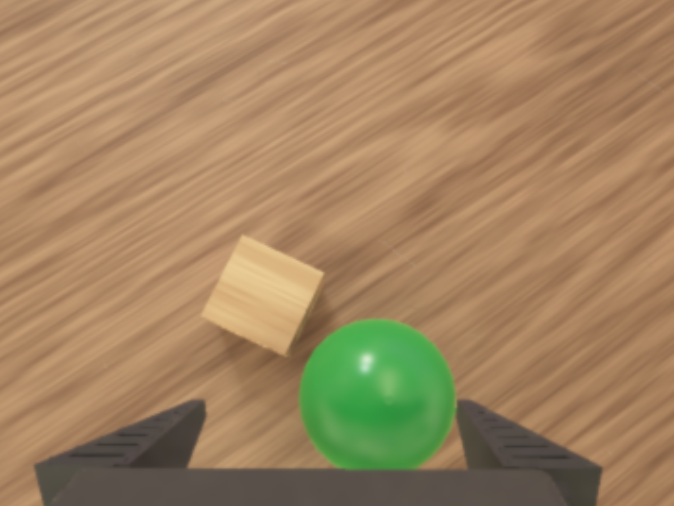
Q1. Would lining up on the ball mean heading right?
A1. yep

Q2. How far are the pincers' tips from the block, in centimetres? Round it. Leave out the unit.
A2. 5

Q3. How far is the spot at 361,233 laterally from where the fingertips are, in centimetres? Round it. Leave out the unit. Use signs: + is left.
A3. -1

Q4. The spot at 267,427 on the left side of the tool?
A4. yep

